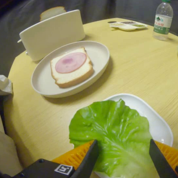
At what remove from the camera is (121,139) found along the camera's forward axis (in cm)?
12.8

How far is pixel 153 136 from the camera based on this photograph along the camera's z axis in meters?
0.12

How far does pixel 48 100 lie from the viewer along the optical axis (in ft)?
0.76

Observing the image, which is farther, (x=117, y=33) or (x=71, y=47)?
(x=117, y=33)

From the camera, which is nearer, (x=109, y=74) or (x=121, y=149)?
(x=121, y=149)

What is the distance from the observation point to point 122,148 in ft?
0.39

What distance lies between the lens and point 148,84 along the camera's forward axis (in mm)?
197

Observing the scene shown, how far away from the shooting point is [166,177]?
38 mm

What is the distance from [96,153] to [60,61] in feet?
0.80

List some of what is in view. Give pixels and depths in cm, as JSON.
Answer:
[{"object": "leafy greens", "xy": [113, 136], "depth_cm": 13.3}, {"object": "white tray", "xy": [157, 123], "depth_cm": 13.2}]

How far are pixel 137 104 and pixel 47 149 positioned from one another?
0.19 meters

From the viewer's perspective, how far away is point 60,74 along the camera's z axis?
9.29 inches

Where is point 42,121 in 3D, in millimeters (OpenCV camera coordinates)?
(-105, 71, 201)

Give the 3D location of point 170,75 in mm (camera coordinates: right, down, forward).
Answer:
(188, -44, 197)

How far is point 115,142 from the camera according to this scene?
0.419ft

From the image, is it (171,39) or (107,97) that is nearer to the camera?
(107,97)

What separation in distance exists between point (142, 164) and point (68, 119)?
149 millimetres

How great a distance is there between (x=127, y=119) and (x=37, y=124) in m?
0.18
